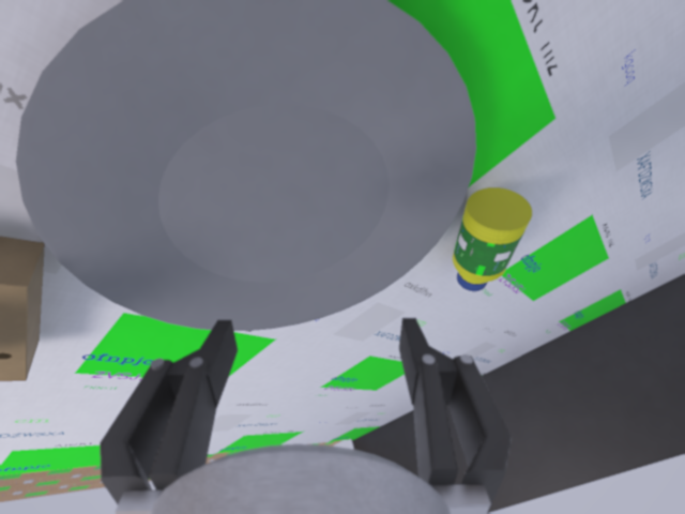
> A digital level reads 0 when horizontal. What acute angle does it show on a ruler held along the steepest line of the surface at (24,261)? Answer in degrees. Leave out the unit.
90
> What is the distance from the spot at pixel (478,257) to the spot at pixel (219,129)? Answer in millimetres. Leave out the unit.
214
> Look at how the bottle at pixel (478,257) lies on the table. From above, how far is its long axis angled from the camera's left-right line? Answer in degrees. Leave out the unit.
84
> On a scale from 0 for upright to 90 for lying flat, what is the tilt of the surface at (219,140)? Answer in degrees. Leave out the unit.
90
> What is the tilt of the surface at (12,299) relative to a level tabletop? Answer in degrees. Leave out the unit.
0
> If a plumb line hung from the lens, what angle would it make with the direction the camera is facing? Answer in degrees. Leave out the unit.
53
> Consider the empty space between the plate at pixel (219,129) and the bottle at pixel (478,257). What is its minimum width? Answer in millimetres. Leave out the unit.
8
